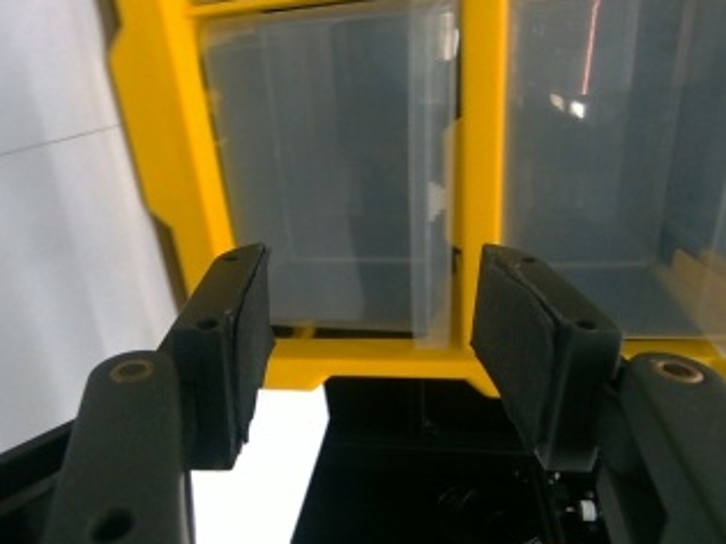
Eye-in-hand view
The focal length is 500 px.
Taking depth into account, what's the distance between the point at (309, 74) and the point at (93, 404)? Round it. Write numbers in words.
twelve centimetres
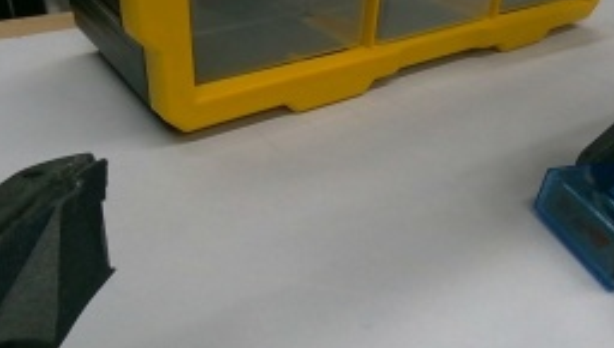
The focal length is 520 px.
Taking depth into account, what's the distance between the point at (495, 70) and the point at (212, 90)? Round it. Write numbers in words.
twenty-one centimetres
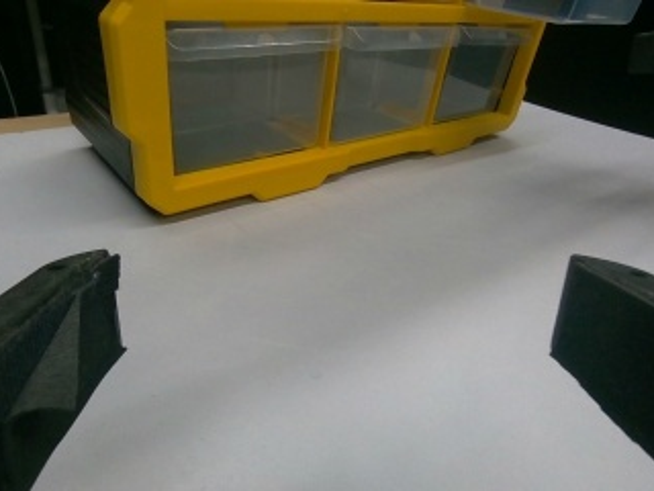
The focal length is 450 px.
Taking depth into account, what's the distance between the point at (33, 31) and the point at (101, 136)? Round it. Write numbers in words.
one hundred twenty-three centimetres
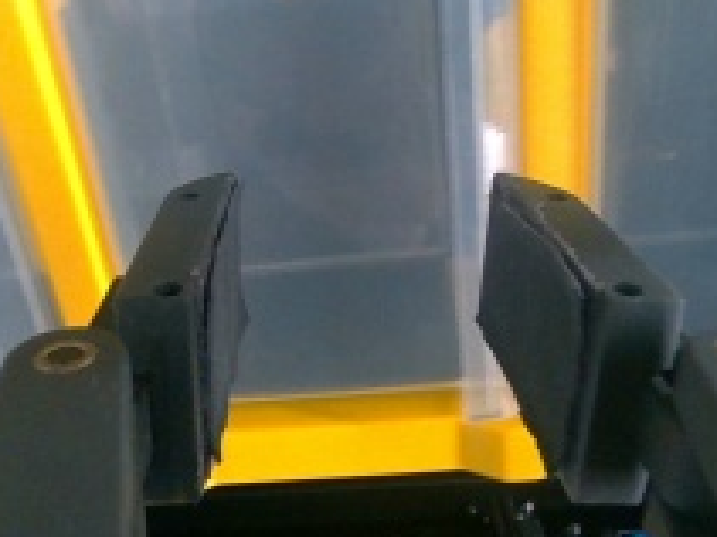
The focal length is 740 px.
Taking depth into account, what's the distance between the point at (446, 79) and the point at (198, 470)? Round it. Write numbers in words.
eight centimetres
